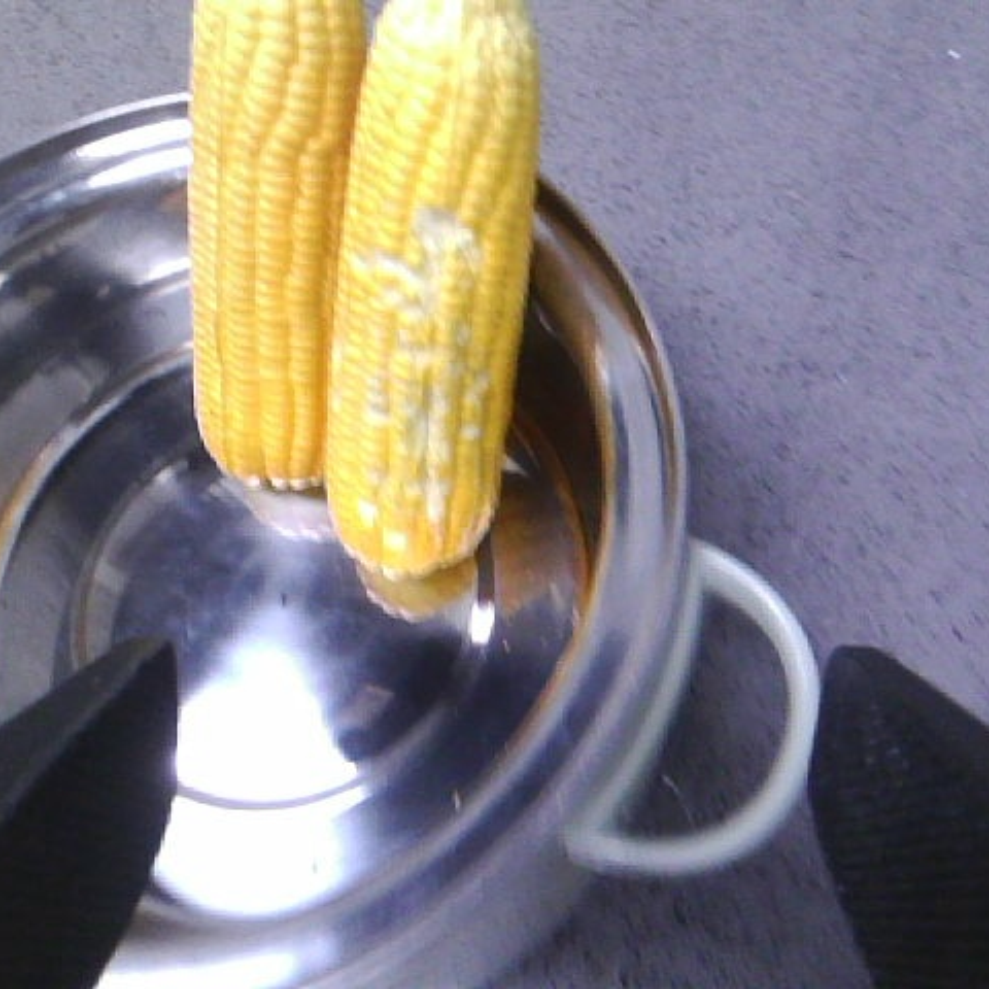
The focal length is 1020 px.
How far is the pot at (413, 761) laterally from where the fingertips are?
=> left 1.0 inches
Find the depth of the pot at (413, 761).
=> 11.8 inches
What's the vertical misalignment between the gripper heading and the pot at (413, 761), seen in the wrist cam?
=> down 4.6 inches
